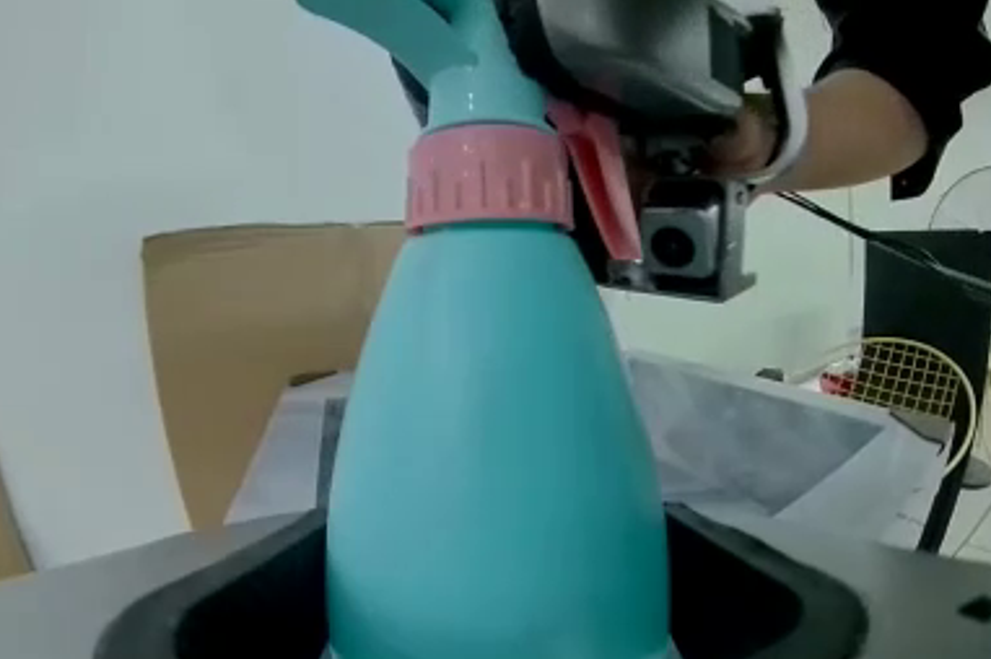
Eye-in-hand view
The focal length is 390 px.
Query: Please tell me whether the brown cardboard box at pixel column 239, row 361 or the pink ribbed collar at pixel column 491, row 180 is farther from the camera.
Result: the brown cardboard box
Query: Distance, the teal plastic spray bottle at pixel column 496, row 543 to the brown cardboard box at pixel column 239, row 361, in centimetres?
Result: about 55.8 centimetres
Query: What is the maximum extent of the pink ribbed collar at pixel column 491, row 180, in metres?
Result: about 0.036 metres
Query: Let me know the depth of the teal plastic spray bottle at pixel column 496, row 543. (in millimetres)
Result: about 63 millimetres
